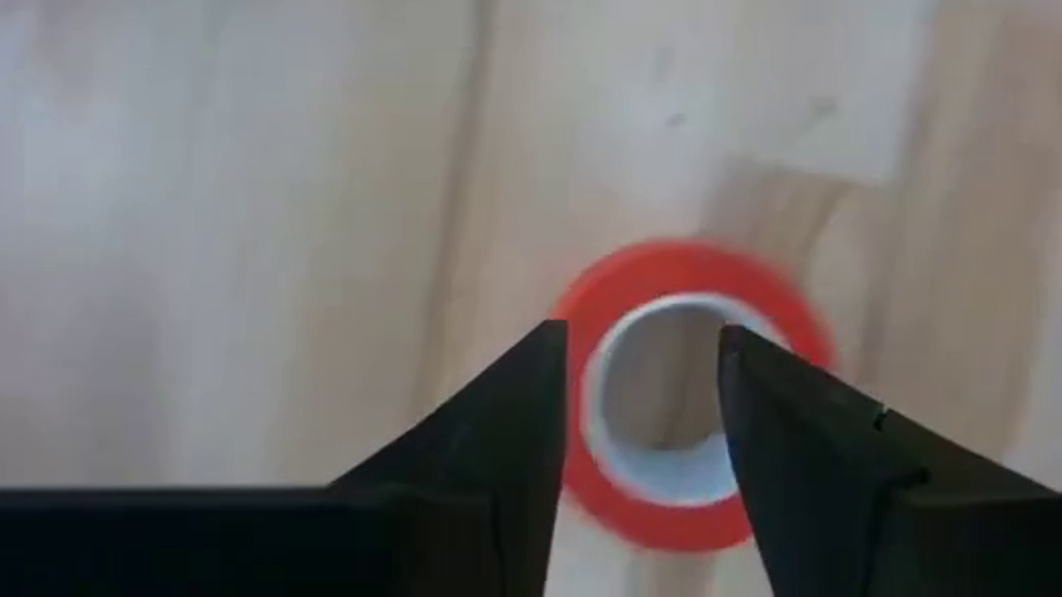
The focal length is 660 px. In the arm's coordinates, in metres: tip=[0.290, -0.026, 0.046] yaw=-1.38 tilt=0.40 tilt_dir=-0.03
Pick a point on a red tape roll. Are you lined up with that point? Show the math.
Red tape roll: at (681, 398)
Spot straight below the gripper: (629, 338)
Offset right in the image: about 0.016 m
Offset up in the image: about -0.016 m
Image right, in the arm's axes = (cos(yaw), sin(yaw)) = (cos(-1.38), sin(-1.38)) = (0.190, -0.982)
Image up, in the arm's axes = (-sin(yaw), cos(yaw)) = (0.982, 0.190)
Move = offset right * image right + offset up * image up = 0.016 * (0.190, -0.982) + (-0.016) * (0.982, 0.190) = (-0.013, -0.019) m
Target = tip + move = (0.290, -0.026) + (-0.013, -0.019) = (0.277, -0.045) m
Length of the move = sqrt((-0.013)^2 + (-0.019)^2) = 0.023 m
Lined up (within 0.02 m)? 0.023 >= 0.02, so no
